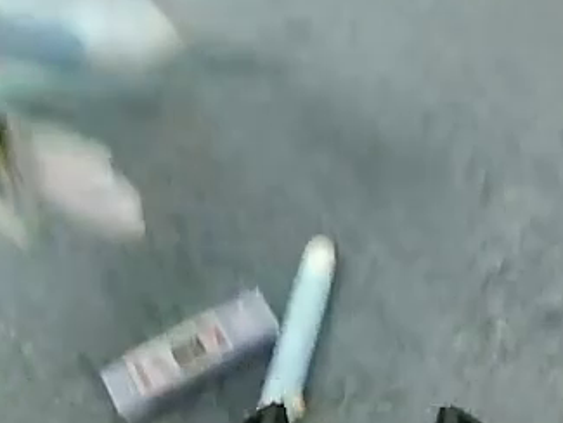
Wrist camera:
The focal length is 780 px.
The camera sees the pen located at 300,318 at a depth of 27.9 cm.
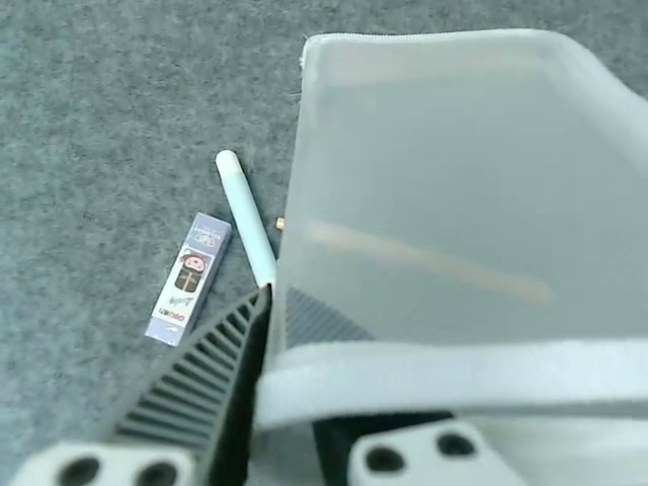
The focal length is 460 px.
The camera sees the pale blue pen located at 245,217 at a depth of 20.9 cm.
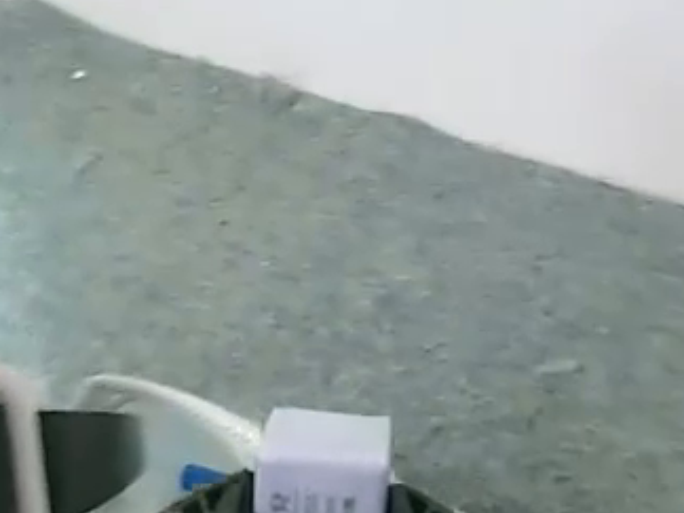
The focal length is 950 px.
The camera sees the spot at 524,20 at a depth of 56.6 cm.
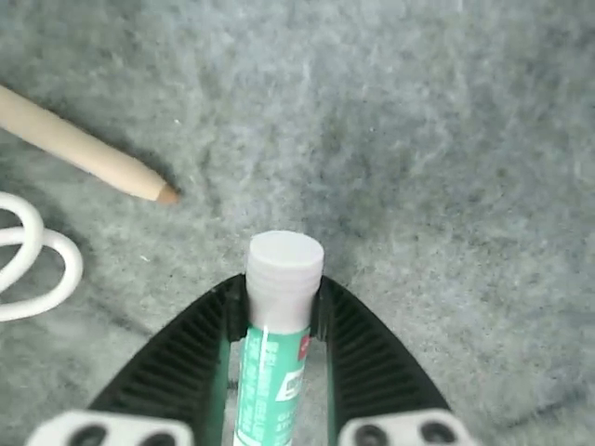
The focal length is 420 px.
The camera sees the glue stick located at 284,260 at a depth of 11.8 cm.
